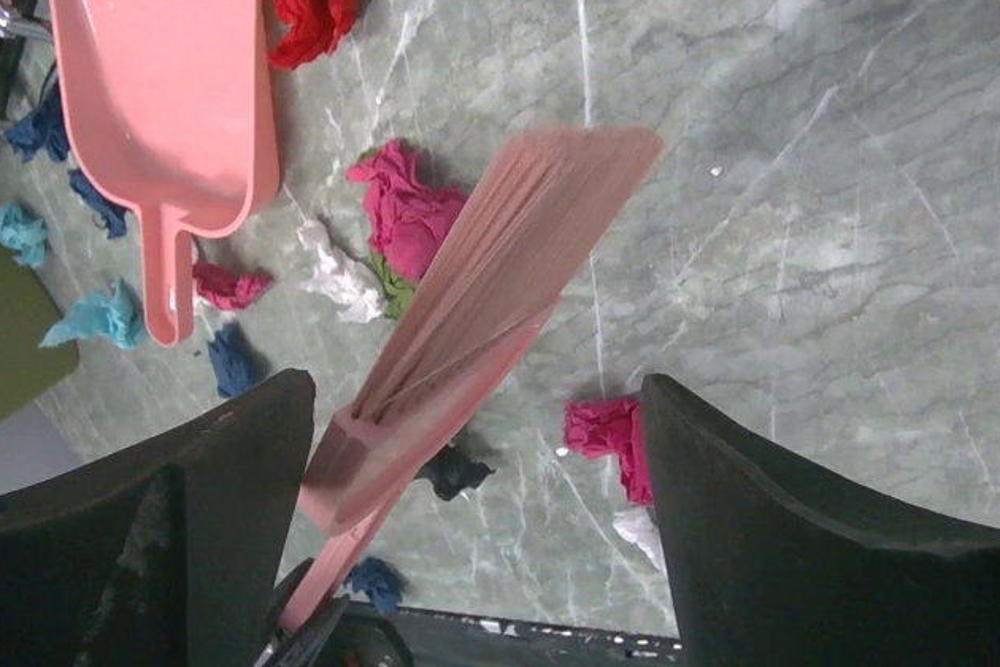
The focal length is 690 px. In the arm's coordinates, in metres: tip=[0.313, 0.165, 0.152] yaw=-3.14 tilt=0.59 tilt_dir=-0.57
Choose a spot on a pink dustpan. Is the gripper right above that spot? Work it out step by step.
Pink dustpan: pixel (157, 21)
Spot straight below the gripper: (676, 167)
Gap right in the image ≈ -0.266 m
Gap up in the image ≈ 0.029 m
Image right, in the arm's axes = (cos(yaw), sin(yaw)) = (cos(-3.14), sin(-3.14)) = (-1.000, -0.002)
Image up, in the arm's axes = (-sin(yaw), cos(yaw)) = (0.002, -1.000)
Move = gap right · image right + gap up · image up = -0.266 · (-1.000, -0.002) + 0.029 · (0.002, -1.000) = (0.266, -0.028) m
New position = tip + move = (0.313, 0.165) + (0.266, -0.028) = (0.579, 0.137) m
Distance to move = √(0.266² + (-0.028)²) = 0.267 m
Lined up (within 0.02 m)? 0.267 ≥ 0.02, so no
